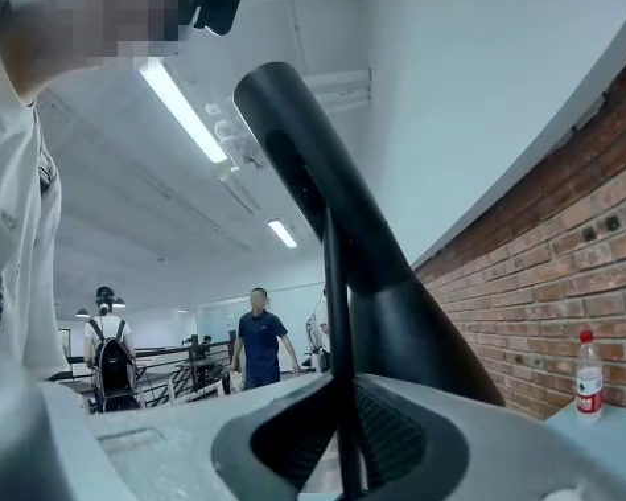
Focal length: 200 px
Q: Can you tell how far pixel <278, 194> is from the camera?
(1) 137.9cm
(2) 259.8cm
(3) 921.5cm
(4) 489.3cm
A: 2
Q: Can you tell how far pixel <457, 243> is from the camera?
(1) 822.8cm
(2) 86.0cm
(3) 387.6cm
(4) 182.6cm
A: 2
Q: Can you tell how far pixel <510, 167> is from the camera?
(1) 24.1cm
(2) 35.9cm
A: 2
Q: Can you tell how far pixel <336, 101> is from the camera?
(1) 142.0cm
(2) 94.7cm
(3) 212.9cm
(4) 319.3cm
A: 1
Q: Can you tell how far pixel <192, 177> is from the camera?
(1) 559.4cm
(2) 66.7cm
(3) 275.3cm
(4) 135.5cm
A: 3
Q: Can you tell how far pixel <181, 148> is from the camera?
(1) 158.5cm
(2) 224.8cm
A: 2
